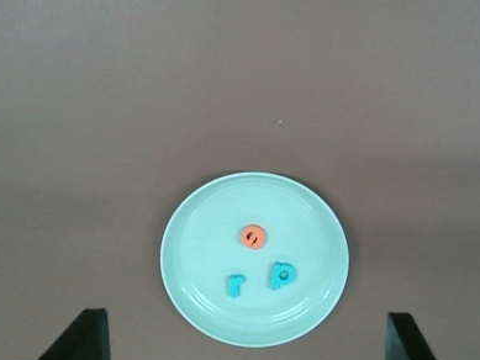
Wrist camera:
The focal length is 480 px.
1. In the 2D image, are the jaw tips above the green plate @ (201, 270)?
No.
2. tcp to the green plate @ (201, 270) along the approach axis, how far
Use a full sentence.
The green plate @ (201, 270) lies ahead of the gripper tips, along the gripper axis, by 13.7 in.
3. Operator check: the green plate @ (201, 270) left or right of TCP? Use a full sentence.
The green plate @ (201, 270) lies to the gripper's left.
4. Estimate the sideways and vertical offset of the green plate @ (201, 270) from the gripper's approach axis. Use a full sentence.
To line the gripper up with the green plate @ (201, 270) in its own frame, it should move 2.9 in to the left and 4.5 in down.
